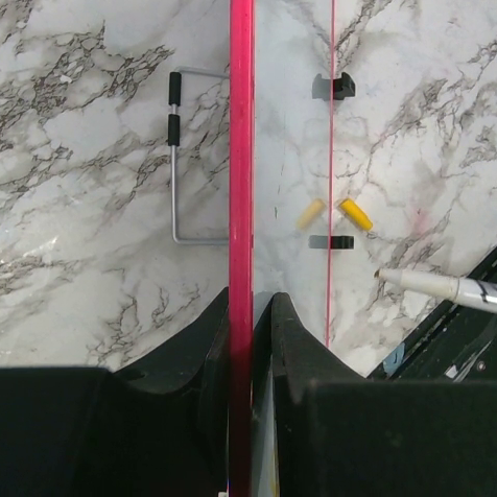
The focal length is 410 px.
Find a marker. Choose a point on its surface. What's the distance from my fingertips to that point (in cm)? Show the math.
Where the fingertips would meet: pixel (251, 303), depth ≈ 14.9 cm
Marker: pixel (490, 298), depth ≈ 14.6 cm
Forward = object depth - fingertip depth = 14.6 - 14.9 = -0.3 cm
Right of the fingertips ≈ 8.6 cm
Down from the fingertips ≈ -0.2 cm
Straight-line distance = √(forward² + right² + down²) = √((-0.3)² + 8.6² + (-0.2)²) = 8.6 cm
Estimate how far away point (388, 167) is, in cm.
44.2
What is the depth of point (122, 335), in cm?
34.9
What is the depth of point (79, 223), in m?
0.331
